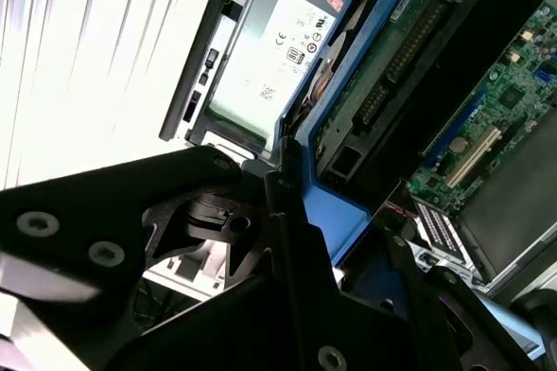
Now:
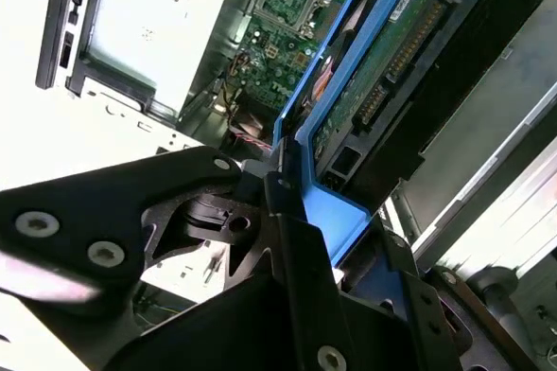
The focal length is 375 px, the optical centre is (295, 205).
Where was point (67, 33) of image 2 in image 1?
[195, 92]
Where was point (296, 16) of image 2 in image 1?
hidden
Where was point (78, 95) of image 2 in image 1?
[197, 145]
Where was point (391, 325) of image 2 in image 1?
on the gripper
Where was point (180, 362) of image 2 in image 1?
on the gripper
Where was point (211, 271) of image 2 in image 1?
hidden
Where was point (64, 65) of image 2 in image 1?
[187, 120]
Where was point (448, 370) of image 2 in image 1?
on the gripper
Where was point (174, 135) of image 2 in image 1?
hidden
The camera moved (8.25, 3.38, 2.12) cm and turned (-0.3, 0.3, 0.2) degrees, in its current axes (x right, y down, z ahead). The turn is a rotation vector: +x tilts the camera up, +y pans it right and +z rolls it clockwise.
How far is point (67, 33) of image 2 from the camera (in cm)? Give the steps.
In image 1: (195, 92)
Lens distortion: small
Without the rotation = (195, 92) rotated by (0.3, -0.3, -0.2) degrees = (192, 90)
Disparity in x = 192 − 67 = 125 px
Pixels from centre = 192 − 295 = -103 px
Depth = (focal length × move right − pixels from centre × move ahead) / disparity = (375 × 8.25 − (-103) × 2.12) / 125 = (3093.75 − (-218.36)) / 125 = 3312.11 / 125 = 26.5 cm
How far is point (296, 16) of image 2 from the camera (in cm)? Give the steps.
In image 1: hidden, so can't triangulate
Depth ≈ 37.9 cm
